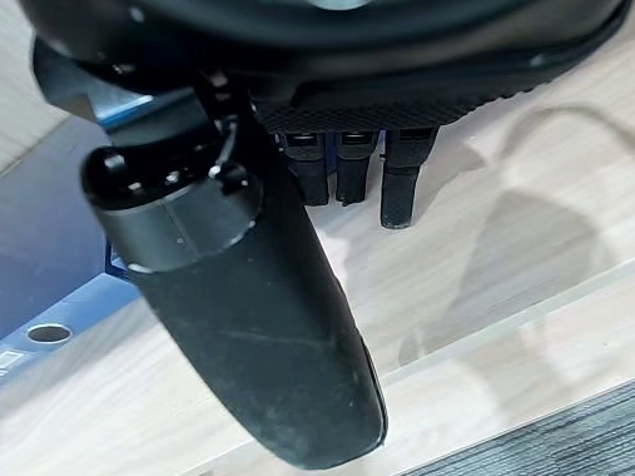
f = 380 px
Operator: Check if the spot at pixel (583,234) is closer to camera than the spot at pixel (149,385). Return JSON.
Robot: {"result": true}
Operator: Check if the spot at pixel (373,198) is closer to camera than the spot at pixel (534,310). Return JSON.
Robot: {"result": false}
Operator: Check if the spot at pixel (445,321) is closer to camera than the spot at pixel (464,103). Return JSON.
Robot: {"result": false}
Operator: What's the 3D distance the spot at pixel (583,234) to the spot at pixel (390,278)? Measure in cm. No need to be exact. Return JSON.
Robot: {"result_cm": 7}
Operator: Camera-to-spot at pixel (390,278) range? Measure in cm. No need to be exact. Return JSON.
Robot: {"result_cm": 16}
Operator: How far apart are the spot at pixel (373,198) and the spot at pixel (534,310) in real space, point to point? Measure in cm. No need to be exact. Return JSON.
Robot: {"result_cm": 8}
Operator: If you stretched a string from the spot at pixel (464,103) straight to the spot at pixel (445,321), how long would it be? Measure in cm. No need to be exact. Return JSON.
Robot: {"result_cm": 10}
